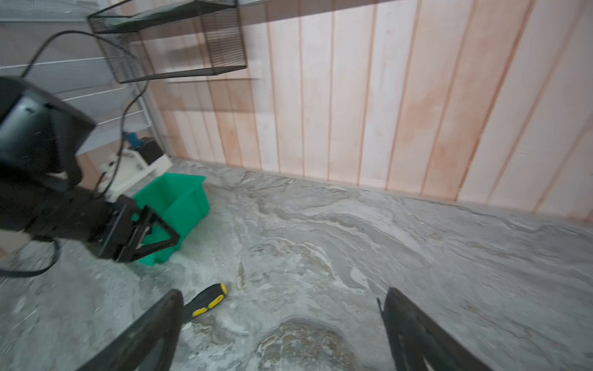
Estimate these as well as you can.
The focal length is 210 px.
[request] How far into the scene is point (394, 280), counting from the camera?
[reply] 303 mm
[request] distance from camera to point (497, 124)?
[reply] 359 mm
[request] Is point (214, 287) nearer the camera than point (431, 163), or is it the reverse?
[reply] point (214, 287)
